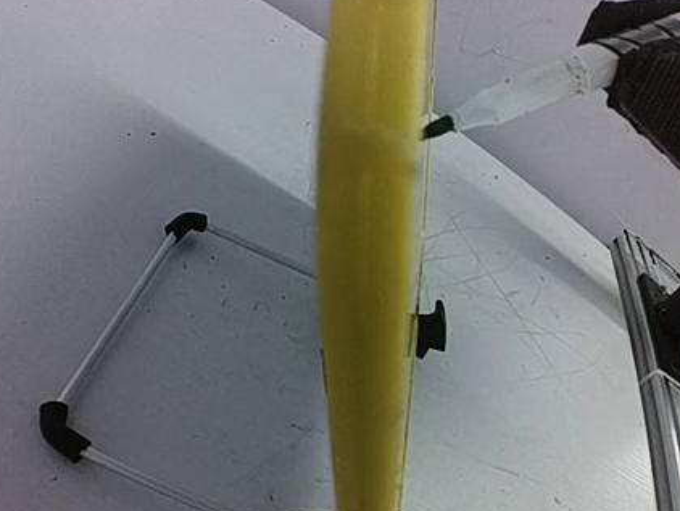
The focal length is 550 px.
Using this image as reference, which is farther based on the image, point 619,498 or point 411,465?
point 619,498

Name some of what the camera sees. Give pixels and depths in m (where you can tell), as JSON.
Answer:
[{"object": "whiteboard", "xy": [377, 223], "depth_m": 0.037}, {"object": "wire stand", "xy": [120, 316]}]

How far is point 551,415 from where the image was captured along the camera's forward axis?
0.36m

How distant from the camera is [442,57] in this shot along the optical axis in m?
0.69

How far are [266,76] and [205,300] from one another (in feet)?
1.01

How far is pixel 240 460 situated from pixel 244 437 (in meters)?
0.01

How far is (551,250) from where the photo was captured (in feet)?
1.90

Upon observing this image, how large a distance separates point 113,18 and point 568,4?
52.8 cm

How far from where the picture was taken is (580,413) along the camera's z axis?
0.38m

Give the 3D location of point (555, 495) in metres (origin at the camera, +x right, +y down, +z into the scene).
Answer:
(0.134, 0.150, 0.303)

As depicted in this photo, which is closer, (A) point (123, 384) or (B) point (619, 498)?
(A) point (123, 384)

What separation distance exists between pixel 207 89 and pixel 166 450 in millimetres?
324

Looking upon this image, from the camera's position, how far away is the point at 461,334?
14.84 inches

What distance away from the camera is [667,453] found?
15.29 inches

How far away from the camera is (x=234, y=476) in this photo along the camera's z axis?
0.714ft

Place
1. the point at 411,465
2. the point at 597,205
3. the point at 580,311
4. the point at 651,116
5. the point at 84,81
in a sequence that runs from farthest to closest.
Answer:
the point at 597,205
the point at 580,311
the point at 84,81
the point at 411,465
the point at 651,116

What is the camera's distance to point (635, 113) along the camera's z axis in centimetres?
10.3

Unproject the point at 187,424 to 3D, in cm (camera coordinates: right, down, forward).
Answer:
(-6.7, 7.3, 22.5)
